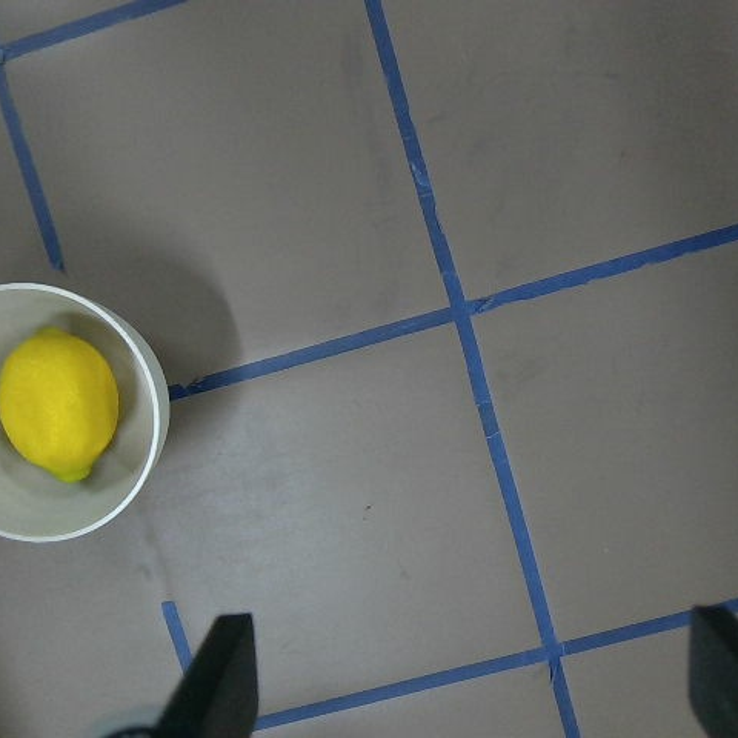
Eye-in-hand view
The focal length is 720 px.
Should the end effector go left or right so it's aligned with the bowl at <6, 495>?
It's left for the bowl at <6, 495>.
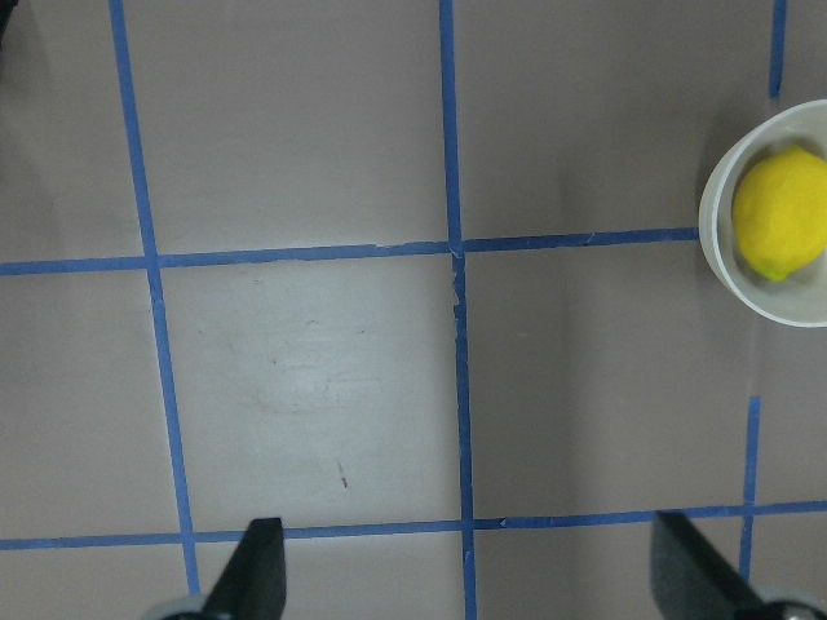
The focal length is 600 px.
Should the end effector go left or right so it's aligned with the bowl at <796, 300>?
It's right for the bowl at <796, 300>.
